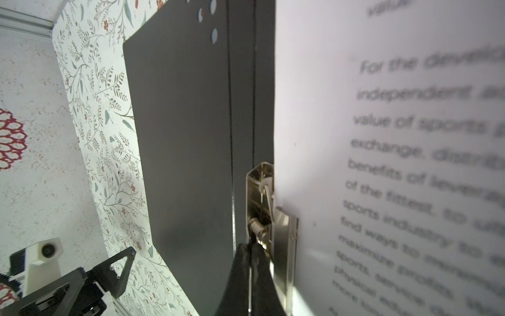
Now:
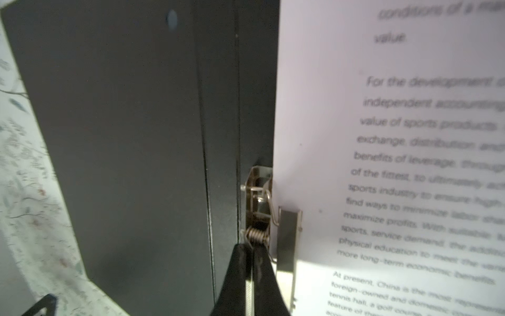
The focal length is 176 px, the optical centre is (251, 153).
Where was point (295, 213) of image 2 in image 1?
moved
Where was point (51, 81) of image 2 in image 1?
[154, 110]
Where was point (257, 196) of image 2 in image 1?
moved
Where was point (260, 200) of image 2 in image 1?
moved
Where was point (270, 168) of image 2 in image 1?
moved
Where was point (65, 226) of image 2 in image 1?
[144, 216]
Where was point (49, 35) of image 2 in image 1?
[158, 81]
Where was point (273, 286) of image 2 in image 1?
on the gripper
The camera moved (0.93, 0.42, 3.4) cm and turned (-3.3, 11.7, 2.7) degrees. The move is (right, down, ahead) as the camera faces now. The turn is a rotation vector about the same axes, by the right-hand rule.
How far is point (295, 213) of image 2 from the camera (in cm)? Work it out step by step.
Same point in image 1: it moved, so can't triangulate
Depth by eye ~ 9.9 cm
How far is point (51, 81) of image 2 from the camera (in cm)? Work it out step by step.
Same point in image 1: (154, 110)
Lens distortion: small
Corrected for the turn = (154, 110) rotated by (3.3, -11.7, -2.7) degrees = (95, 98)
Shift in x = 95 - 51 = 44 px
Pixels from centre = 95 - 251 = -156 px
Depth = (focal length * move right - pixels from centre * move ahead) / shift = (176 * 0.93 - (-156) * 3.4) / 44 = (163.68 - (-530.4)) / 44 = 694.08 / 44 = 15.8 cm
